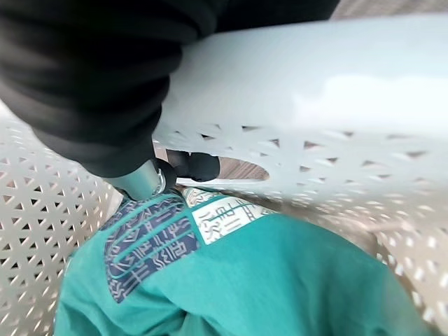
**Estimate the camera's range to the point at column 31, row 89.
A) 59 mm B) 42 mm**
B

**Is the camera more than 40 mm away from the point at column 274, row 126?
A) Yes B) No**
A

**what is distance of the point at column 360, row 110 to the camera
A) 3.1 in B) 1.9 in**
B

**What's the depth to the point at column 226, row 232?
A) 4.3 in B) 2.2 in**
A

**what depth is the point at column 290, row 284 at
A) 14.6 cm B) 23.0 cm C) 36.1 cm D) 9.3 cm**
D

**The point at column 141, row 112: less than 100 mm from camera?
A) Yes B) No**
A

